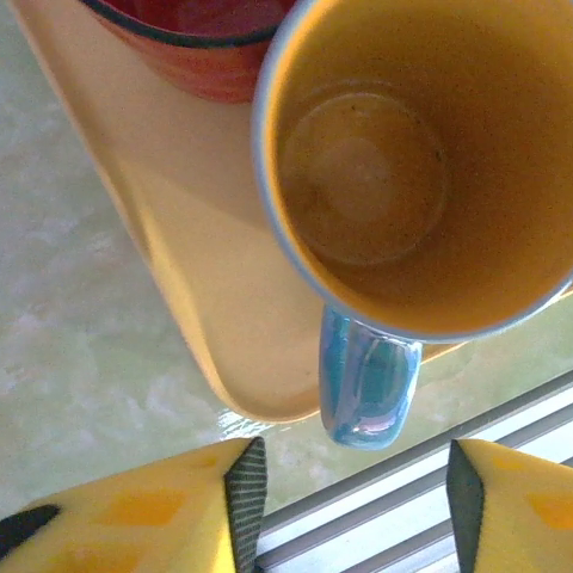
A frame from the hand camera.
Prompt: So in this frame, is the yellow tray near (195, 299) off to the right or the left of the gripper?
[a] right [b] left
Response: [b] left

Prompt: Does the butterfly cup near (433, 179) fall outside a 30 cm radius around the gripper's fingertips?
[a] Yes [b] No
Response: [b] No

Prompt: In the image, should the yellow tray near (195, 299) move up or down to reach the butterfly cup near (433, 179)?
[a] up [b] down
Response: [a] up

